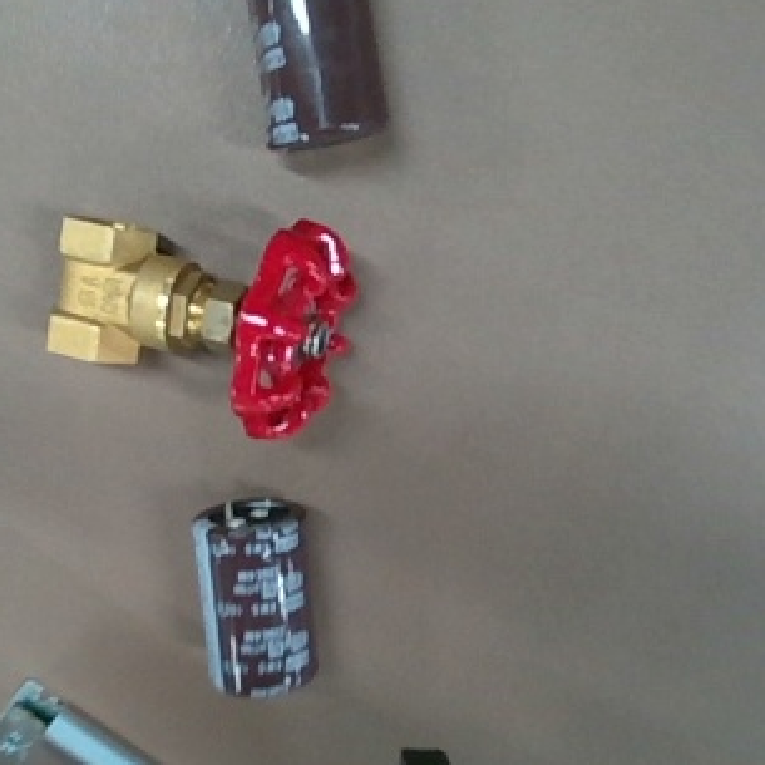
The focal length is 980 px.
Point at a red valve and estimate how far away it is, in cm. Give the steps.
Position in the image: (302, 289)
Edges: (273, 438), (312, 221)
Size in pixels = √((312 − 273)² + (438 − 221)²) = 220 px
Physical size ≈ 5.1 cm
Distance from the camera = focal length × physical size ÷ size in pixels = 980 × 5.1 ÷ 220 = 22.7 cm
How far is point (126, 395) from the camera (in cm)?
26.8
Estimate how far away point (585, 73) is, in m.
0.236
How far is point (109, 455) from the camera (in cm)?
27.2
